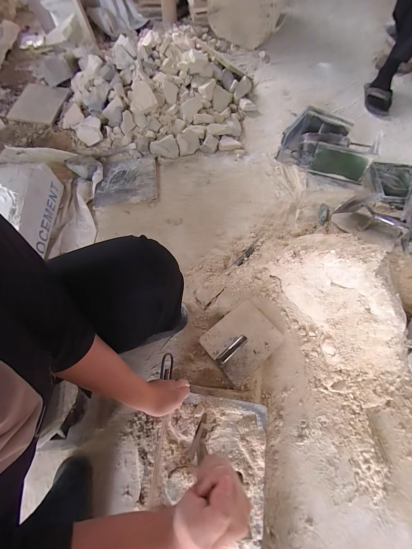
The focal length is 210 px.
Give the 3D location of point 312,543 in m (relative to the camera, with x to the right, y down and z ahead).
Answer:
(0.237, 0.599, 0.474)

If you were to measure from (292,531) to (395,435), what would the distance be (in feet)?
1.174

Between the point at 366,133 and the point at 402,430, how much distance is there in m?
1.253

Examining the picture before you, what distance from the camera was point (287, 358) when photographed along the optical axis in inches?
24.49

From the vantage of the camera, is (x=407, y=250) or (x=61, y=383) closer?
(x=61, y=383)

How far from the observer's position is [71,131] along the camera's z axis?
95.6 centimetres

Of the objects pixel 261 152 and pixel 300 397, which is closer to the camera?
pixel 300 397

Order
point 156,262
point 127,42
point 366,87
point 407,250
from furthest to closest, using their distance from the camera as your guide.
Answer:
point 366,87 > point 127,42 > point 407,250 > point 156,262

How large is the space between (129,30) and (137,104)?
763 millimetres

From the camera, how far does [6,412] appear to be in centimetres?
15.9

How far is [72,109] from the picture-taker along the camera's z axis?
0.960m

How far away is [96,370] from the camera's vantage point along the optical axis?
320 millimetres

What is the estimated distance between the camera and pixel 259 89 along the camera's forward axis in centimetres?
114.1

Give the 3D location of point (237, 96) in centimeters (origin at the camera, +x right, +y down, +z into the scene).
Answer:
(15.5, -87.1, 104.3)

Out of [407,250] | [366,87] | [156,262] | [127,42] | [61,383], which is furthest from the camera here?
[366,87]

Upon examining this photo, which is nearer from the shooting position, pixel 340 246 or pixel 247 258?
pixel 340 246

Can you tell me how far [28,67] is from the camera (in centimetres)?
108.9

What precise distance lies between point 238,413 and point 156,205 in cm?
72.3

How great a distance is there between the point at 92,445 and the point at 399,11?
217.3 centimetres

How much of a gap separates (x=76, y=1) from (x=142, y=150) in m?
0.875

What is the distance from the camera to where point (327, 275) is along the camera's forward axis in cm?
58.5

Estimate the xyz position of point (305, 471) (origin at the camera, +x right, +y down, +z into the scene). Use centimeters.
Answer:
(24.4, 48.4, 52.2)

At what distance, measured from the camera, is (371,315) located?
54.5 cm
